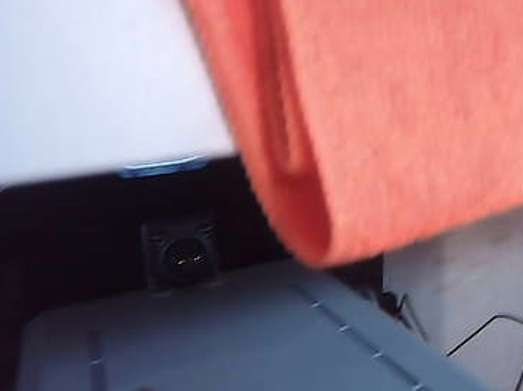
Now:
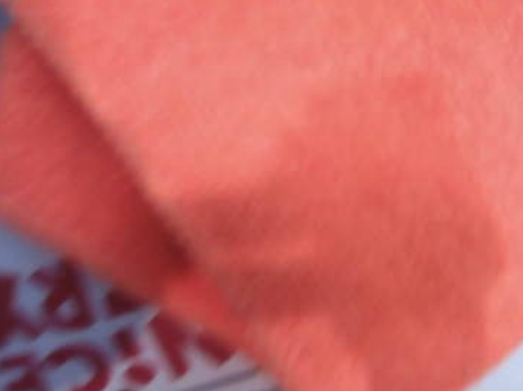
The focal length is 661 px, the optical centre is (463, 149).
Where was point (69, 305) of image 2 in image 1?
out of view
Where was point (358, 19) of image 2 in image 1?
out of view
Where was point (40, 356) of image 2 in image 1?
out of view
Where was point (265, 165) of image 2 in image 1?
out of view
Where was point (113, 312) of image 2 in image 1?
out of view
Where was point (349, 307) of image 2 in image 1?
out of view
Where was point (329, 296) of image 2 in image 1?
out of view
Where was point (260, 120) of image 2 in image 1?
out of view
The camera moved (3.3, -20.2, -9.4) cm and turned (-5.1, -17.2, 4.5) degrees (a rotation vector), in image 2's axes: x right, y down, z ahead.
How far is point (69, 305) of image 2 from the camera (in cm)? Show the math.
In image 1: out of view, so can't triangulate
Depth ≈ 14.6 cm
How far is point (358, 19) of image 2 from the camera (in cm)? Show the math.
In image 1: out of view, so can't triangulate
Depth ≈ 13.3 cm
